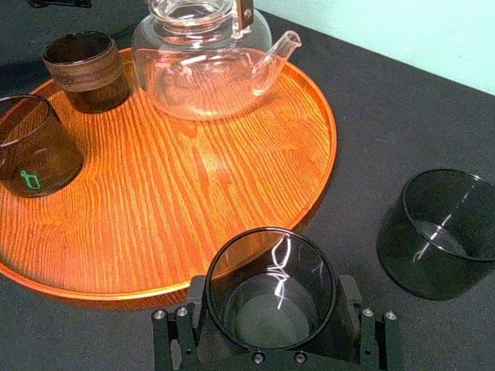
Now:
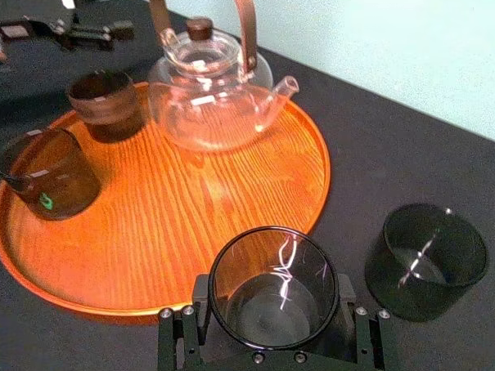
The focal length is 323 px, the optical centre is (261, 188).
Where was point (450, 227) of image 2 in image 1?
[477, 196]
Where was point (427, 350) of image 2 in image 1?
[450, 331]
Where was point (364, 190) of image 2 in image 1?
[374, 159]
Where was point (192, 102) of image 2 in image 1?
[182, 64]
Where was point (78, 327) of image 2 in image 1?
[60, 313]
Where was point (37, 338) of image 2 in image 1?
[13, 327]
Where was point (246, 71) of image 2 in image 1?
[241, 27]
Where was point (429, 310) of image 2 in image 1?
[453, 287]
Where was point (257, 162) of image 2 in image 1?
[255, 130]
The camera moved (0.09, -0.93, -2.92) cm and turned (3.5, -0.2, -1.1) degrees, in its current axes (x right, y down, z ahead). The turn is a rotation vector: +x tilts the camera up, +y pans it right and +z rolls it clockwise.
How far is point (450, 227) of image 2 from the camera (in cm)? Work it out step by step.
Same point in image 1: (477, 196)
Lens distortion: small
Without the rotation = (477, 196) rotated by (-3.5, 0.2, 1.1) degrees = (479, 220)
Shift in x = 479 - 450 = 29 px
Pixels from centre = 479 - 261 = 218 px
Depth = (focal length * move right - pixels from centre * move ahead) / shift = (323 * 0.09 - 218 * (-2.92)) / 29 = (29.07 - (-636.56)) / 29 = 665.63 / 29 = 23.0 cm
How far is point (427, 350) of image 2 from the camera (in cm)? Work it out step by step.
Same point in image 1: (450, 331)
Lens distortion: small
Without the rotation = (450, 331) rotated by (-3.5, 0.2, 1.1) degrees = (454, 359)
Shift in x = 454 - 427 = 27 px
Pixels from centre = 454 - 261 = 193 px
Depth = (focal length * move right - pixels from centre * move ahead) / shift = (323 * 0.09 - 193 * (-2.92)) / 27 = (29.07 - (-563.56)) / 27 = 592.63 / 27 = 21.9 cm
